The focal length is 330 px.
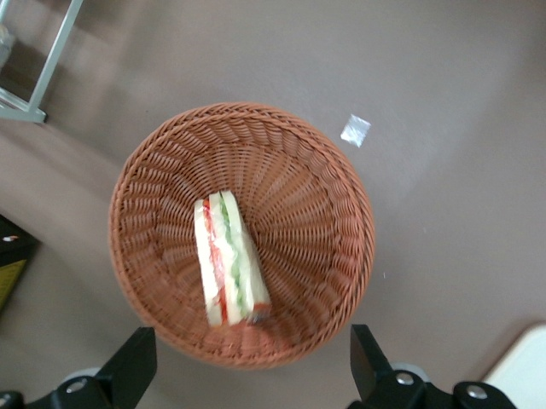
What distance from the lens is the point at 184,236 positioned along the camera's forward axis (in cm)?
40.4

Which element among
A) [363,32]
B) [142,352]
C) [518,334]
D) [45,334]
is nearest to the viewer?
[142,352]

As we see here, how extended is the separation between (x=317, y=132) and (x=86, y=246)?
337mm

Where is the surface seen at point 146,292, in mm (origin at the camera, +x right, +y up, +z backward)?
(-153, -99, -391)

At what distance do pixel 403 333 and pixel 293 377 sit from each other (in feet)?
0.500

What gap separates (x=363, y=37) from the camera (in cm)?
37.1

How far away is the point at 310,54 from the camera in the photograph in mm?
379

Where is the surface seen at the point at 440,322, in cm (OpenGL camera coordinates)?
(20.3, -13.9, -40.4)

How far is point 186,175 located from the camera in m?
0.397

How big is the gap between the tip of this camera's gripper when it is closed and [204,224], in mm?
204

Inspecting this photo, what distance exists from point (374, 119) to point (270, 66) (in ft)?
0.450

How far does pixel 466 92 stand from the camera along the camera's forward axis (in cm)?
36.8

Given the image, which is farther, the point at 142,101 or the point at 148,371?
the point at 142,101

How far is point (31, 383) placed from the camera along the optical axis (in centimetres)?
47.4

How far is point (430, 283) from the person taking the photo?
39.9 cm

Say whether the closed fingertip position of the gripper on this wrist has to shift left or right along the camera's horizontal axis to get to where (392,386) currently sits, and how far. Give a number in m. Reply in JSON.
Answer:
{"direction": "right", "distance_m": 0.048}

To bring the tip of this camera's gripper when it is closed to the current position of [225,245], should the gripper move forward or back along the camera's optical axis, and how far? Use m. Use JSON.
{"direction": "forward", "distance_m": 0.170}

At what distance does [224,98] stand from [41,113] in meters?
0.235

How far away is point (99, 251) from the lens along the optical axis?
17.21 inches

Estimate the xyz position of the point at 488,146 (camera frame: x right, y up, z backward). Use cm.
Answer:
(24.2, 7.1, -37.3)

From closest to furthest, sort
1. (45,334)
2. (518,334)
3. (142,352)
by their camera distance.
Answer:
(142,352) → (518,334) → (45,334)

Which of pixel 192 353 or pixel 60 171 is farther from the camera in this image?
pixel 60 171

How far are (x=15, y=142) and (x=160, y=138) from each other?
0.763 feet

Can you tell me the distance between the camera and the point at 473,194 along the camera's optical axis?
0.381 meters

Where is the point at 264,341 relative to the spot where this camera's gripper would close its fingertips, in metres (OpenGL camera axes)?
(-0.001, -0.103, -0.225)

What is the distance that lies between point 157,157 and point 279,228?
0.525ft

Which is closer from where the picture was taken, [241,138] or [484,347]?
[241,138]
